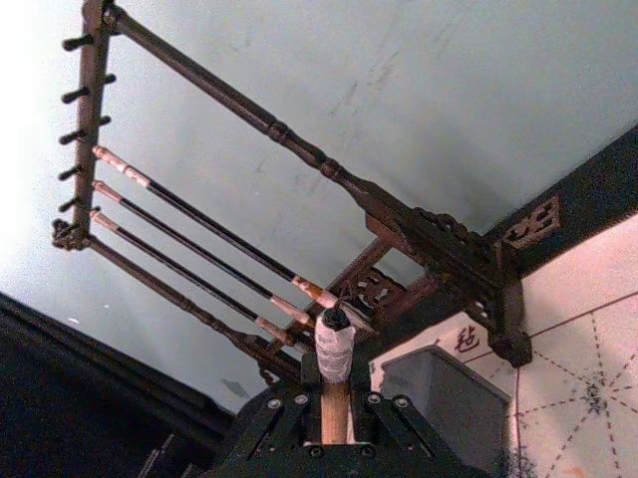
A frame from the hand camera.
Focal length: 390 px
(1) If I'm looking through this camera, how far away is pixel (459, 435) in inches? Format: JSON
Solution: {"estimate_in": 7.9}
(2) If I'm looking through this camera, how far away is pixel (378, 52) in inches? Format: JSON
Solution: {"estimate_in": 11.9}
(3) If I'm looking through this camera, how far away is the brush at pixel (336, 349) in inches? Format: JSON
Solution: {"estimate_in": 5.7}
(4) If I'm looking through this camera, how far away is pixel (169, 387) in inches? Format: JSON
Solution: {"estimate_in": 37.5}
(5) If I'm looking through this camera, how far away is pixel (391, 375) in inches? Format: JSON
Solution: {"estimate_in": 9.3}
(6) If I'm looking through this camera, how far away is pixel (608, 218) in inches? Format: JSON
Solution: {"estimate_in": 9.6}
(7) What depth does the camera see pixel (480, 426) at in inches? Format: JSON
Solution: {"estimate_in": 8.3}
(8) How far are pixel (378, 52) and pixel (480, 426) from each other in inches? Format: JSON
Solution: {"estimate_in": 10.5}
